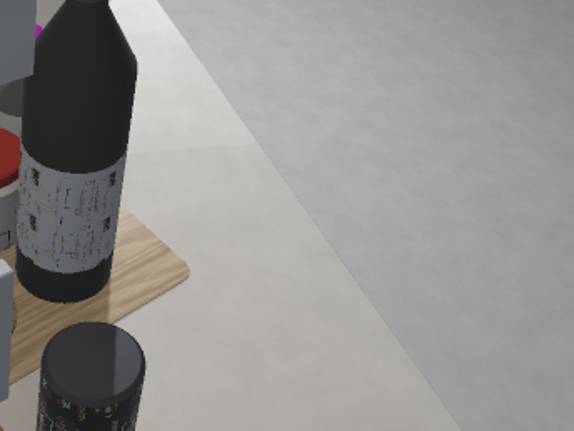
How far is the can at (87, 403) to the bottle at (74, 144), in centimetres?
approximately 19.5cm
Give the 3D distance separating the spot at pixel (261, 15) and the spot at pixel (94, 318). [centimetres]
approximately 183.4cm
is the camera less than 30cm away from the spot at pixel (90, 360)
no
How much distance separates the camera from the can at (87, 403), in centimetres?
approximately 65.2cm
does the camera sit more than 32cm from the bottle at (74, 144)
yes
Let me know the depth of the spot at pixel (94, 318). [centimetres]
approximately 84.0cm
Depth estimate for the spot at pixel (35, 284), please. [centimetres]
approximately 83.2cm
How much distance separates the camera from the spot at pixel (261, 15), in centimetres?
approximately 255.8cm
